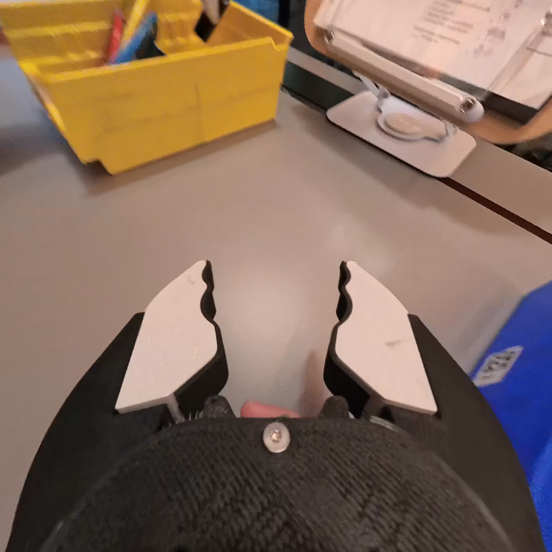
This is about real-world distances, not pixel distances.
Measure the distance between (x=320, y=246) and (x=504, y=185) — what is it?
1.060ft

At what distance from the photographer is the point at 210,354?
72 millimetres

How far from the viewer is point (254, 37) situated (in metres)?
0.339

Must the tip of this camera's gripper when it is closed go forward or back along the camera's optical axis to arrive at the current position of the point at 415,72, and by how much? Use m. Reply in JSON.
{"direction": "forward", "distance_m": 0.116}

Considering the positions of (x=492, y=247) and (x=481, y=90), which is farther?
(x=492, y=247)

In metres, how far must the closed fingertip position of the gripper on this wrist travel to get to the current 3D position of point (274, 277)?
0.093

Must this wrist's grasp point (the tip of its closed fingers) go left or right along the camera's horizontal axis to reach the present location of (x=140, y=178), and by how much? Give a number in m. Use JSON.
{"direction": "left", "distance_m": 0.170}

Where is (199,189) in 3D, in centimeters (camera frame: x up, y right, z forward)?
(10.8, -9.6, 29.0)

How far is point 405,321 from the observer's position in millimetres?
85

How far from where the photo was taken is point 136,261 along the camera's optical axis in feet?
0.764

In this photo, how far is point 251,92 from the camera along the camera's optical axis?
321mm

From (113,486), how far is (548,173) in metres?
0.607

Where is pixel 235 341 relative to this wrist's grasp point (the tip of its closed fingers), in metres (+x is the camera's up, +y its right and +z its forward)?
(-0.065, -0.035, 0.057)

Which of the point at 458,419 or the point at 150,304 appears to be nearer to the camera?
the point at 458,419

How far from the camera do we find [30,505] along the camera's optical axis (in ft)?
0.143

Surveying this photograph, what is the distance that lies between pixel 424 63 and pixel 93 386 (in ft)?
1.256

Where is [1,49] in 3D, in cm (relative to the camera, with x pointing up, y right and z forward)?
(41.3, -50.1, 42.3)

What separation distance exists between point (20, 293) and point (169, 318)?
0.730 ft

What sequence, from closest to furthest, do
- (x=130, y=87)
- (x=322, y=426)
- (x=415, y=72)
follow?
(x=322, y=426) < (x=130, y=87) < (x=415, y=72)

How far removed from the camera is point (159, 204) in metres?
0.272

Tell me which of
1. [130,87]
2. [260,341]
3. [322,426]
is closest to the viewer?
[322,426]

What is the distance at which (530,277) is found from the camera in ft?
0.865

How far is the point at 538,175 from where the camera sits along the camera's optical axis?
1.209 ft

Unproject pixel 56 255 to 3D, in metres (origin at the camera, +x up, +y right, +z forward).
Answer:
(0.021, -0.216, 0.228)

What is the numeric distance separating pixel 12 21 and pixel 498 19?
533 millimetres

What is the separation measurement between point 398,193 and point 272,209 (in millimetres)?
178

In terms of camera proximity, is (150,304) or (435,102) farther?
(435,102)
